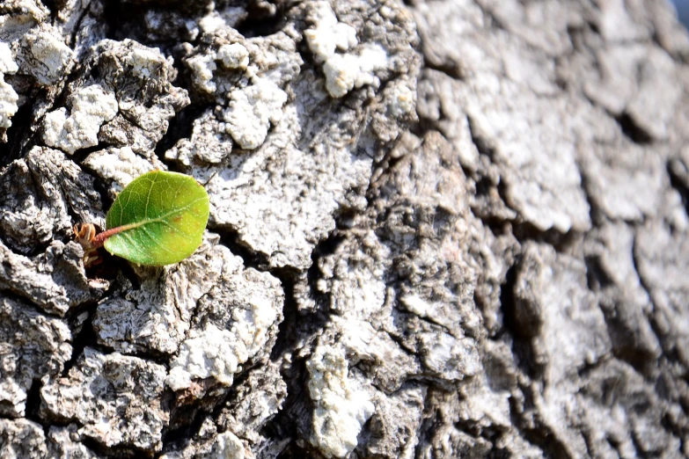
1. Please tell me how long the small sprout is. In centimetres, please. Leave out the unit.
2.7
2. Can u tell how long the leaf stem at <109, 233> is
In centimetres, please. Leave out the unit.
1.1
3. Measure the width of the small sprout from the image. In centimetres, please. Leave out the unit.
1.8
